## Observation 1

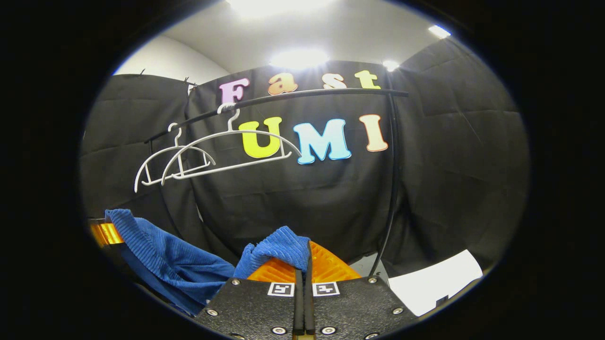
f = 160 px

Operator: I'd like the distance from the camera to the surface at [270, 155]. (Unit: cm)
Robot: about 96.4 cm
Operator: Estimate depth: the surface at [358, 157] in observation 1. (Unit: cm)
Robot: about 94.4 cm
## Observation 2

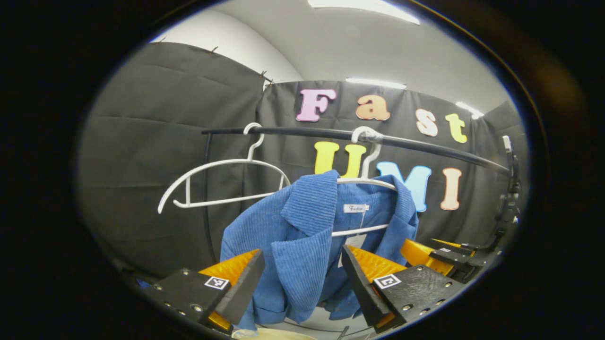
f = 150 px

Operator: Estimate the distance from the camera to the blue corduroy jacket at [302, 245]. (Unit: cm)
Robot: about 15.6 cm
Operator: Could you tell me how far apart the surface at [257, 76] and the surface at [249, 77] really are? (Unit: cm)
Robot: about 10.8 cm
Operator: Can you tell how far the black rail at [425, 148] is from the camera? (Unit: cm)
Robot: about 19.9 cm
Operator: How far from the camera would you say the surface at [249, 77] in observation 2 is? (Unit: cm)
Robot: about 102.8 cm
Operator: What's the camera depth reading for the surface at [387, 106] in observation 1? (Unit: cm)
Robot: about 91.0 cm
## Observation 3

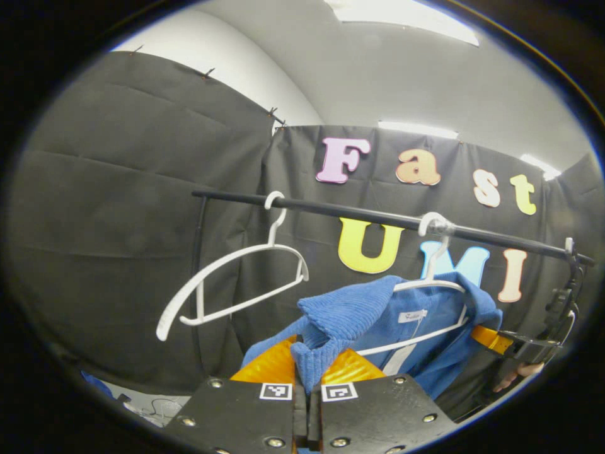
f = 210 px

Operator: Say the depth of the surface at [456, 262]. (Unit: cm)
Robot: about 71.6 cm
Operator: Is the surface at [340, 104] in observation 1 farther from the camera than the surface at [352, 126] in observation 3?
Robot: nope
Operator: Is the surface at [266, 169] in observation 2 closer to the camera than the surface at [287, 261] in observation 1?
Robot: nope
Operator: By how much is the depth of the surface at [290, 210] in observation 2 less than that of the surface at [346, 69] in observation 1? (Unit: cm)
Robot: 73.4 cm
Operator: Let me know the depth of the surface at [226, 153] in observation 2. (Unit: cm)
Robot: about 96.6 cm
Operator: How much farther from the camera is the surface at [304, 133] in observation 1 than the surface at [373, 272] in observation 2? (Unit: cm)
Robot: 86.1 cm
